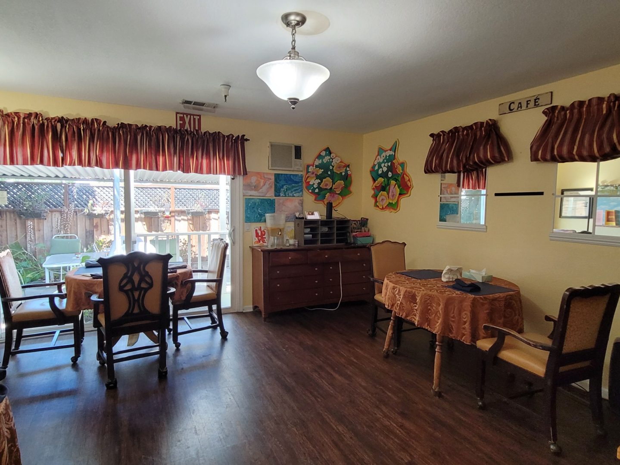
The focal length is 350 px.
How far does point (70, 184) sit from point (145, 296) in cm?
195

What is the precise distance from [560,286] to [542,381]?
1.16 meters

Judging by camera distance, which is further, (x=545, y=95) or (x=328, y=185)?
(x=328, y=185)

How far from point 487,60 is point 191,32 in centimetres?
203

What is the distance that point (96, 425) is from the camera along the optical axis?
7.07 feet

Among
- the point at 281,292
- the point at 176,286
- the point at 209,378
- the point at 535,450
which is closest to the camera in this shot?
the point at 535,450

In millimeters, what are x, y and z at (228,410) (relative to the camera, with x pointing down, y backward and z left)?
(1202, -2338, 549)

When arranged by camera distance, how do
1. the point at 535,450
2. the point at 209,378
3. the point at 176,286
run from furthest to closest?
the point at 176,286, the point at 209,378, the point at 535,450

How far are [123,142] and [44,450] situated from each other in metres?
2.80

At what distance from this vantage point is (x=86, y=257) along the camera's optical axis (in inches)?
153

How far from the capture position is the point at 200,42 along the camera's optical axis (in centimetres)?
225

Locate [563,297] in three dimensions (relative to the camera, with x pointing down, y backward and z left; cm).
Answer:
(36, -193, -142)

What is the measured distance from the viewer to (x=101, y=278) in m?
2.93

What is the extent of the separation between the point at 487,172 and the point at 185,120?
10.9 feet

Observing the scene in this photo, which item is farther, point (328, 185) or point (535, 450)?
point (328, 185)

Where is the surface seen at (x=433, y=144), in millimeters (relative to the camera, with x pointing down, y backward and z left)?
(-991, -3873, -1387)

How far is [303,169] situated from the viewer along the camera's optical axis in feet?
15.4

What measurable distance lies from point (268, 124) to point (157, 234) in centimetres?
196

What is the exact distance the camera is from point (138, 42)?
2248 millimetres

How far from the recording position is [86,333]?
12.0 ft

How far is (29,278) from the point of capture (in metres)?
3.70

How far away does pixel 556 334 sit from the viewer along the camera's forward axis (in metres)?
1.98

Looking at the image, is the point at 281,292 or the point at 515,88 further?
the point at 281,292
